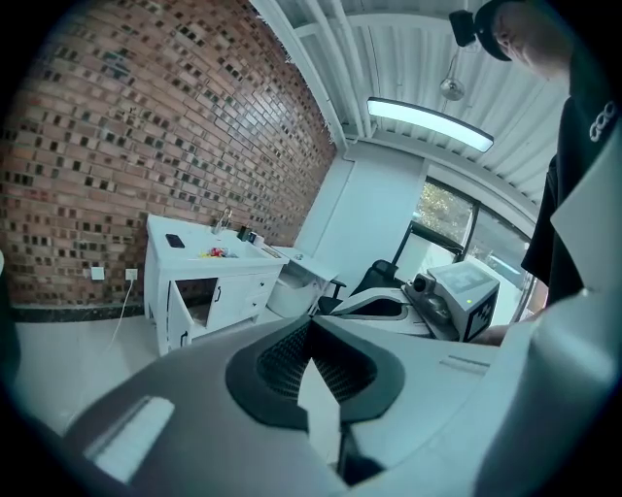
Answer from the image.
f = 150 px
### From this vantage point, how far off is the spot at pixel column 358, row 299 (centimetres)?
Around 17.0cm

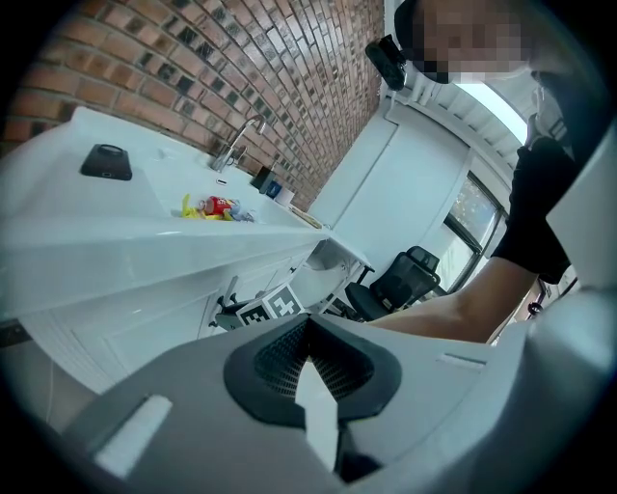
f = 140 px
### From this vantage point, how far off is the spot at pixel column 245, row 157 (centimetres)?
Around 61.3cm

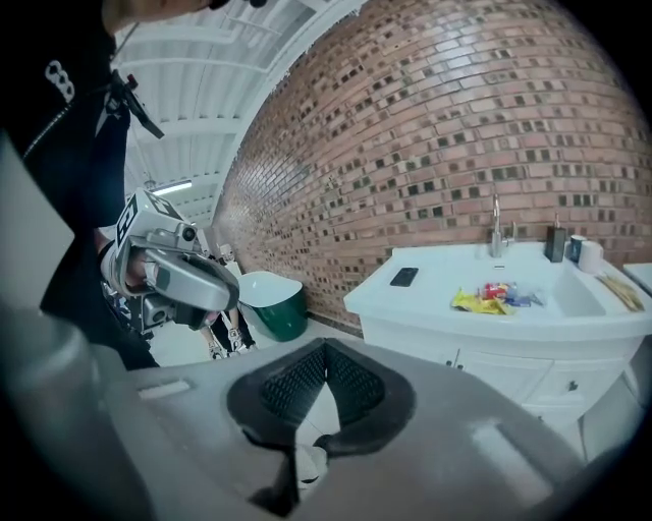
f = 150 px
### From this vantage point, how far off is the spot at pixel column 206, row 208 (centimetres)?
Around 404.8cm

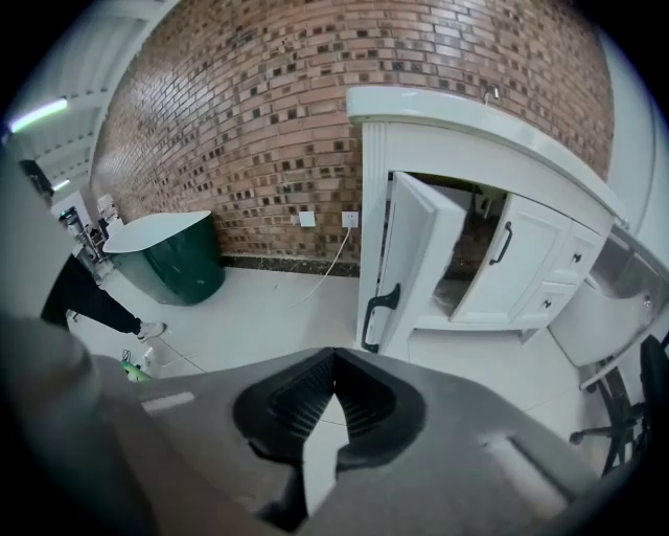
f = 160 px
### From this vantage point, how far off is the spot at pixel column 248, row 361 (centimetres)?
Around 63.8cm

